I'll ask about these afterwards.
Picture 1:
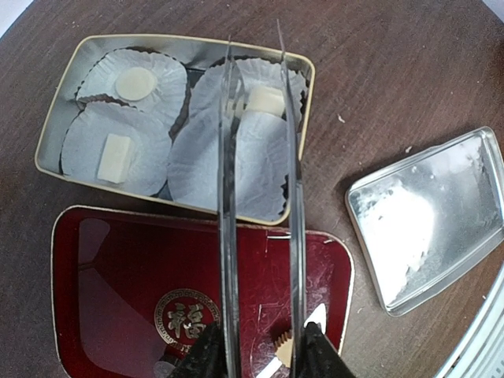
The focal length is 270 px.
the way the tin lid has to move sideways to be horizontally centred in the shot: left.
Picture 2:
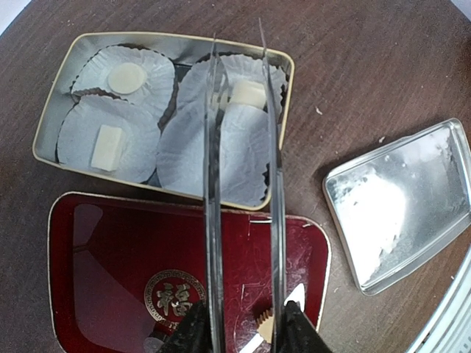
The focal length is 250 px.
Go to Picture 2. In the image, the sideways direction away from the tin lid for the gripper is left.
